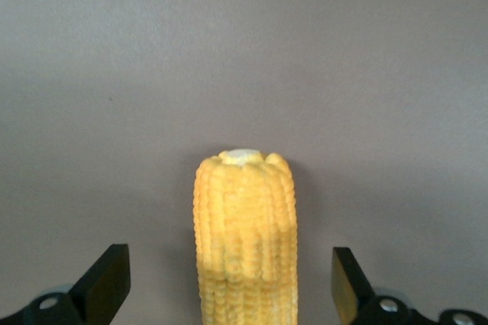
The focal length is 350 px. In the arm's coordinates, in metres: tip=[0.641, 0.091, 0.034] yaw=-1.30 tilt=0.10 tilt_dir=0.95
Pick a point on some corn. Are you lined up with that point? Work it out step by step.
Corn: pixel (245, 245)
Where the gripper would land: (233, 254)
Offset right in the picture ≈ 0.006 m
Offset up in the picture ≈ 0.008 m
Picture right, in the arm's axes = (cos(yaw), sin(yaw)) = (cos(-1.30), sin(-1.30)) = (0.267, -0.964)
Picture up, in the arm's axes = (-sin(yaw), cos(yaw)) = (0.964, 0.267)
Move = offset right × picture right + offset up × picture up = 0.006 × (0.267, -0.964) + 0.008 × (0.964, 0.267) = (0.009, -0.004) m
New position = tip + move = (0.641, 0.091) + (0.009, -0.004) = (0.650, 0.087) m
Length of the move = √(0.009² + (-0.004)²) = 0.010 m
Lined up (within 0.02 m)? 0.010 < 0.02, so yes
